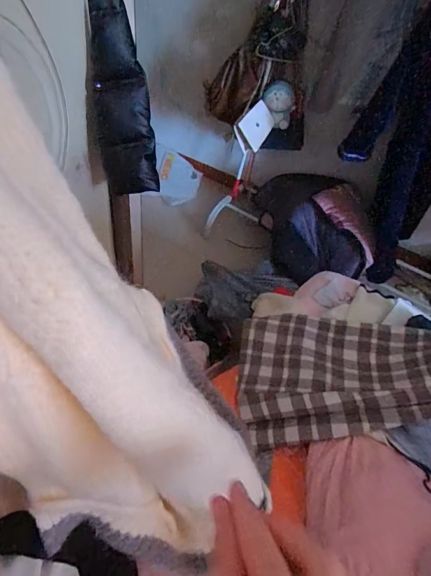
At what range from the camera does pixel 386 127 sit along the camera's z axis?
1443mm

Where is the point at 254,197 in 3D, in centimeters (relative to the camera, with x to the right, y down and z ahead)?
(19.7, -48.7, 184.2)

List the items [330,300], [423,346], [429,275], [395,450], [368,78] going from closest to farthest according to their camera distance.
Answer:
[395,450]
[423,346]
[330,300]
[368,78]
[429,275]

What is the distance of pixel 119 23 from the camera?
633 millimetres

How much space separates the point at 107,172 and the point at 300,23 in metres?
1.02

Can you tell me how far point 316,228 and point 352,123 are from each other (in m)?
0.47

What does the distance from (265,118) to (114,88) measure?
36.85 inches

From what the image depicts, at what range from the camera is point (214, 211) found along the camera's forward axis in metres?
1.93

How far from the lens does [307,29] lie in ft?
4.28

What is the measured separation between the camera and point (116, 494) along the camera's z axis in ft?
0.99

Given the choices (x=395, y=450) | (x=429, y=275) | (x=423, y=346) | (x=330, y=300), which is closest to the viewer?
(x=395, y=450)

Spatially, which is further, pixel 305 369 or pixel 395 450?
pixel 305 369

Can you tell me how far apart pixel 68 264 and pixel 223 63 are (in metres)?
1.66

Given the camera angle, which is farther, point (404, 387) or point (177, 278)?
point (177, 278)

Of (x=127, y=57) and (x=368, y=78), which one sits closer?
(x=127, y=57)

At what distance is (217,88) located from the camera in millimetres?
1549

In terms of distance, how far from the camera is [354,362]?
2.500ft

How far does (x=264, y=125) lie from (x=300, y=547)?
5.159 feet

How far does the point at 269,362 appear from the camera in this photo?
0.78 m

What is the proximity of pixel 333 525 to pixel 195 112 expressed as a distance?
1.71 meters

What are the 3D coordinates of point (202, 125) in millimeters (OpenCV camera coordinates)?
(-69, -858, 1777)

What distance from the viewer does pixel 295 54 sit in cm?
137.9

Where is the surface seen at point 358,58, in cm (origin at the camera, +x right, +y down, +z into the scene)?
(56.5, -91.7, 135.5)
